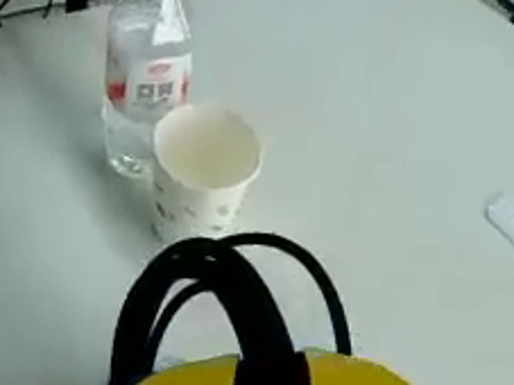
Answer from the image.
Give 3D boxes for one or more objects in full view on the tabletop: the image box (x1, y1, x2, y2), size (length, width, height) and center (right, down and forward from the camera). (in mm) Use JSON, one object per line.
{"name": "white paper cup", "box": [152, 104, 263, 242], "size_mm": [71, 64, 78], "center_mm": [-38, -2, 317]}

